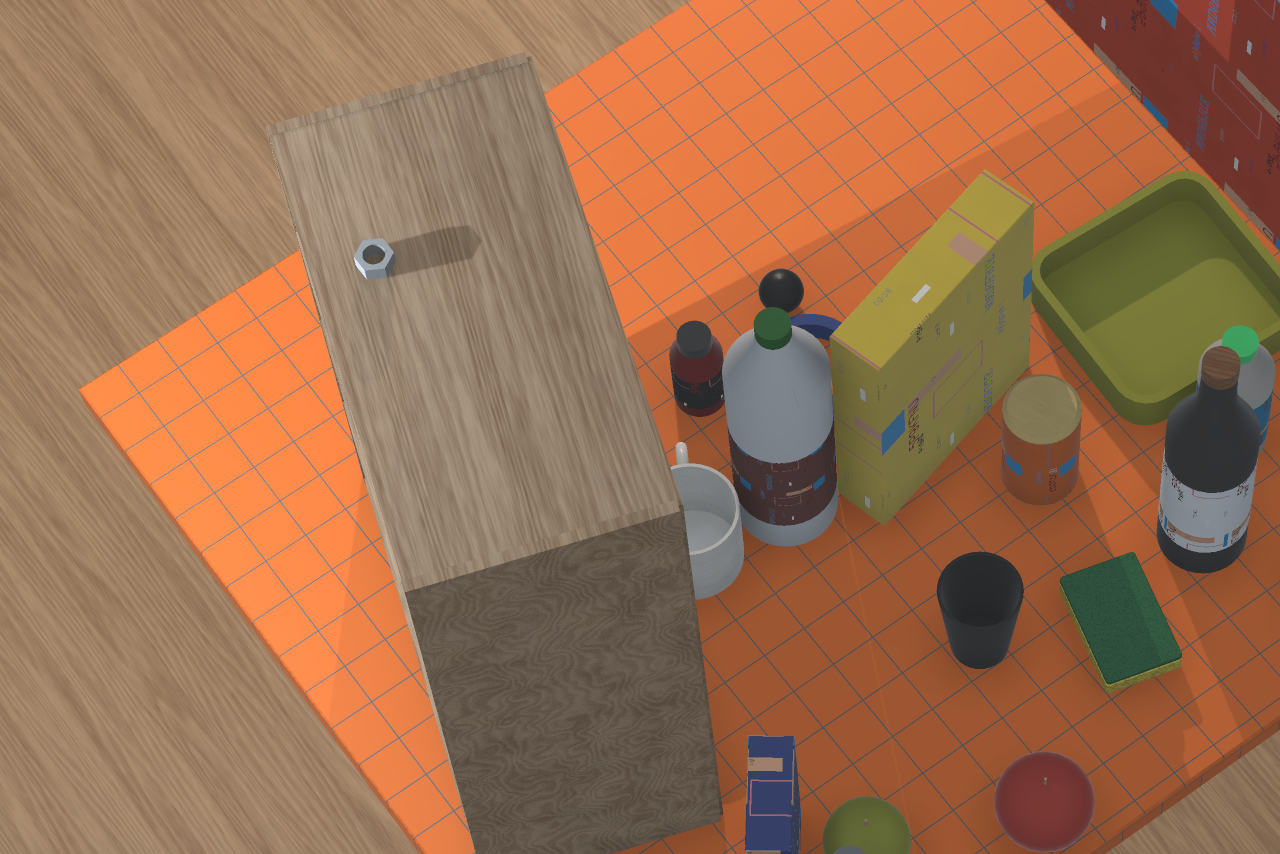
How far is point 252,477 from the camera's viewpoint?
3609mm

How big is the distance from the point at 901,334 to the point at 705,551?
27.1cm

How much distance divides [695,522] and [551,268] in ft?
1.888

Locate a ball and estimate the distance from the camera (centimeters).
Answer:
(781,290), 361.7 centimeters

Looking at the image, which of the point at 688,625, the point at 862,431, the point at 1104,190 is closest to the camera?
the point at 688,625

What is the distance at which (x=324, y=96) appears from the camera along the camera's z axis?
15.841 feet

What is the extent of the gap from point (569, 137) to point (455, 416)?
2.685 feet

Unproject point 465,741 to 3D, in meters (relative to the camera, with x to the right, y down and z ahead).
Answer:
(-0.132, 0.239, 3.153)

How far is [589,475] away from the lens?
294.5 centimetres

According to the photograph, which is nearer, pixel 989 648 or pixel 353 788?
pixel 989 648

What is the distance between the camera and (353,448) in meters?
3.616

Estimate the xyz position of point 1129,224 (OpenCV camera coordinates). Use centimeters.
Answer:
(43.1, -17.8, 365.9)

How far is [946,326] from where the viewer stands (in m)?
3.369

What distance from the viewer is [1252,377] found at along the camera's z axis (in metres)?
3.440

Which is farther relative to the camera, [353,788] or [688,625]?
[353,788]

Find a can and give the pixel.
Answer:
[1040, 439]

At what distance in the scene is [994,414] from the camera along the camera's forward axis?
3589 millimetres

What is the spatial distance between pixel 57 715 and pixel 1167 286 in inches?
56.99

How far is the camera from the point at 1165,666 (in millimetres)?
3451
